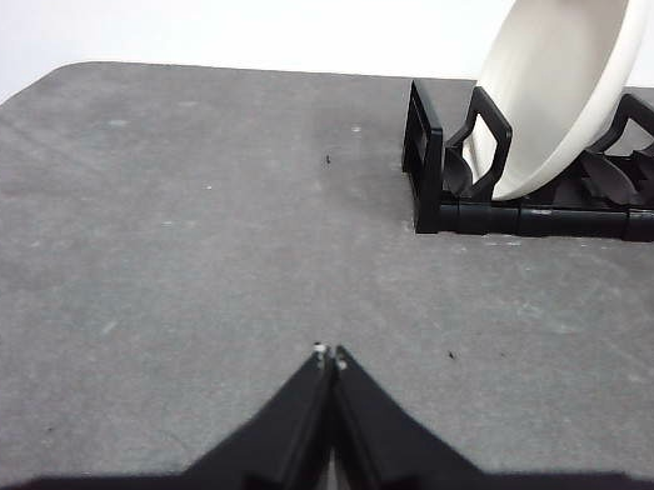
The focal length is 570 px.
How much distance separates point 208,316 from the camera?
0.33m

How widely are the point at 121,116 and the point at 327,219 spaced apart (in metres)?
0.28

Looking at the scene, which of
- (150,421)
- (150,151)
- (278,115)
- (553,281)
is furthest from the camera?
(278,115)

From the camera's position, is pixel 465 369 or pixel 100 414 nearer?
pixel 100 414

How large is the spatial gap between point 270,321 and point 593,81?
0.815 ft

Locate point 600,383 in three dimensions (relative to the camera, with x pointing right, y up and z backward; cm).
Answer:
(14.1, -7.1, -29.3)

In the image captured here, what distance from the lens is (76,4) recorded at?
693 millimetres

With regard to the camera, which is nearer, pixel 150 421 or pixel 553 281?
pixel 150 421

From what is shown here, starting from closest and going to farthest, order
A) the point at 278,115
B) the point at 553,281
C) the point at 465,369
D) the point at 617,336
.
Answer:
the point at 465,369 < the point at 617,336 < the point at 553,281 < the point at 278,115

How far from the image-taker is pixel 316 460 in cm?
10.1

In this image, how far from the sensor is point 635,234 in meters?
0.41

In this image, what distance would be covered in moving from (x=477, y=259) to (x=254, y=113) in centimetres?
31.9

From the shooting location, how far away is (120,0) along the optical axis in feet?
2.27

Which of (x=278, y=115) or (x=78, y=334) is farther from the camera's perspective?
(x=278, y=115)

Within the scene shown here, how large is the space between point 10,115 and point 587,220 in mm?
536

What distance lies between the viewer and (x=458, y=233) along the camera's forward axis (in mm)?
417

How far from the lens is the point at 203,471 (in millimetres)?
77

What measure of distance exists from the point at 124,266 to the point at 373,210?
0.19 metres

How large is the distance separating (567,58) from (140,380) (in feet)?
1.18

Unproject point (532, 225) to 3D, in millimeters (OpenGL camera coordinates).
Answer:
(149, 14, -414)

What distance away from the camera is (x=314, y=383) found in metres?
0.11

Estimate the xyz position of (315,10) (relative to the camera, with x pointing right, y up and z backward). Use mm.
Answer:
(-14, 288, -702)

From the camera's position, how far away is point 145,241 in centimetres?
38.8
